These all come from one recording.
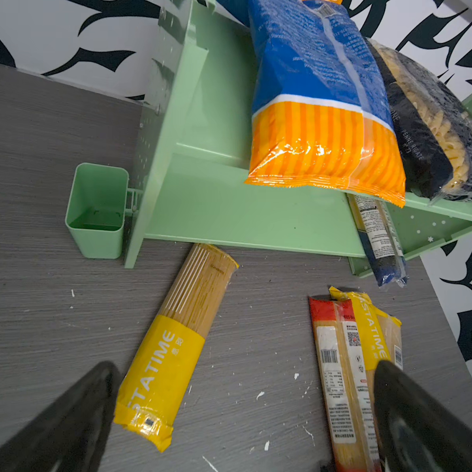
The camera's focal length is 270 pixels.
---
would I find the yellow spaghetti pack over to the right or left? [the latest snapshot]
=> Right
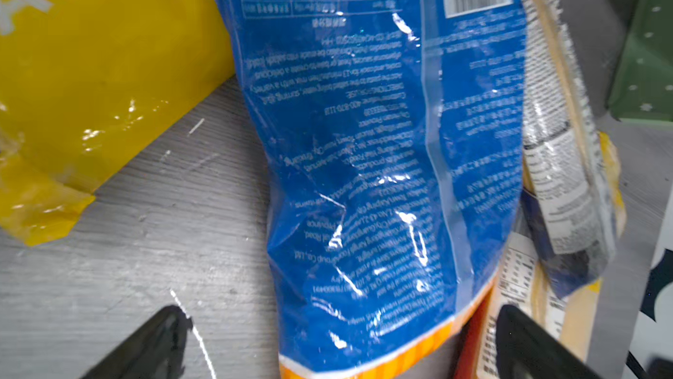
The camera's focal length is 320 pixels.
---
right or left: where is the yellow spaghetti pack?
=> Left
